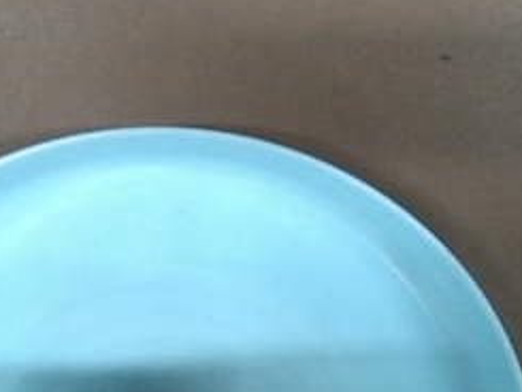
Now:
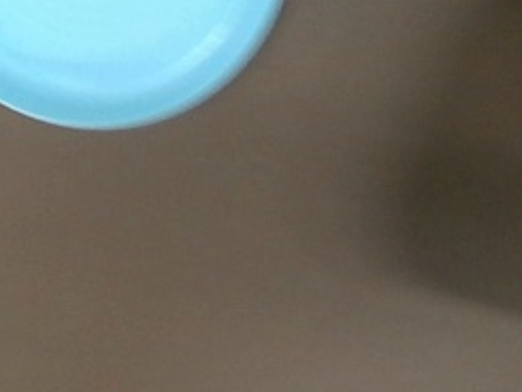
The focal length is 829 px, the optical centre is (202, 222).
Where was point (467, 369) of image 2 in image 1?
out of view
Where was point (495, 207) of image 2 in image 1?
out of view
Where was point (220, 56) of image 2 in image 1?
out of view
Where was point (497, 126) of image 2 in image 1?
out of view
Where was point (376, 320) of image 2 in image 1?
out of view
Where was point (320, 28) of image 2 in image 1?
out of view
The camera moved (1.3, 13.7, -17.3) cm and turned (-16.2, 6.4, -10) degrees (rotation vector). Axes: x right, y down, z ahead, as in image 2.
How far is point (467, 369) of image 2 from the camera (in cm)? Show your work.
In image 1: out of view, so can't triangulate
Estimated depth ≈ 53.7 cm
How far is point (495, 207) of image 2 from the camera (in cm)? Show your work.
In image 1: out of view, so can't triangulate
Estimated depth ≈ 48.2 cm
